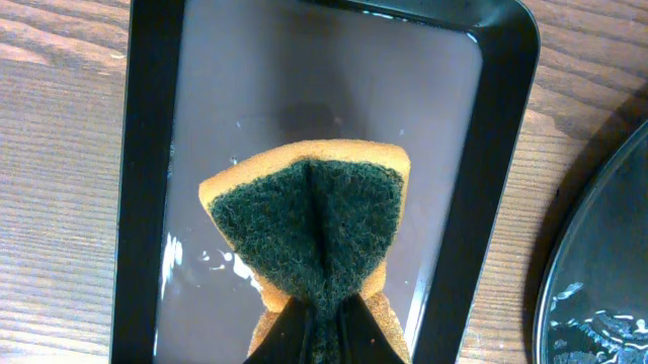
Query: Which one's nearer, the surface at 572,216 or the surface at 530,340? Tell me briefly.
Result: The surface at 572,216.
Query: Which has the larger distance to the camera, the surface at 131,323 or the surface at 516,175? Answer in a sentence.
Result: The surface at 516,175 is farther.
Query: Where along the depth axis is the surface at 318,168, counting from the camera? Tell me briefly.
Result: 84 mm from the camera.
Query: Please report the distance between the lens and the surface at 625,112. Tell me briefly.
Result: Approximately 209 mm.
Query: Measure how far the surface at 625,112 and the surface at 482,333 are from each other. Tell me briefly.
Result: ~174 mm
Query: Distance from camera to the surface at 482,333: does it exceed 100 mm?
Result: yep
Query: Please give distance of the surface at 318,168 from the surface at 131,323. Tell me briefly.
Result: Estimated: 165 mm.
